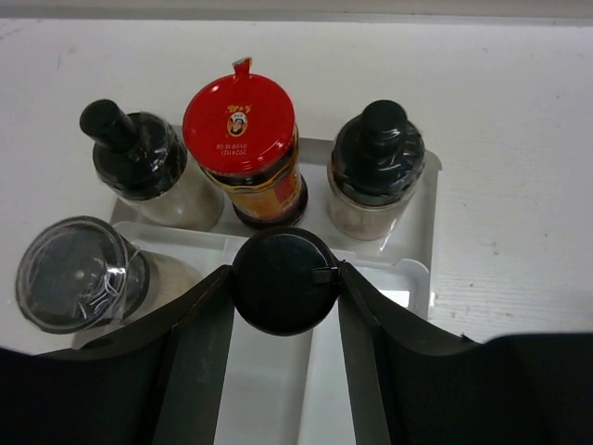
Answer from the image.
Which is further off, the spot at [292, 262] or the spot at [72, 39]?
The spot at [72, 39].
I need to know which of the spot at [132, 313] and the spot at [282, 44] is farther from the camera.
The spot at [282, 44].
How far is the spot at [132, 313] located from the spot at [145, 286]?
Approx. 1.7 cm.
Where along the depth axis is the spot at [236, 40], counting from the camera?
Approx. 40.1 cm.
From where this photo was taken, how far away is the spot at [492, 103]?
Approx. 35.0 cm.
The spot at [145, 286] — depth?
Approx. 21.5 cm.
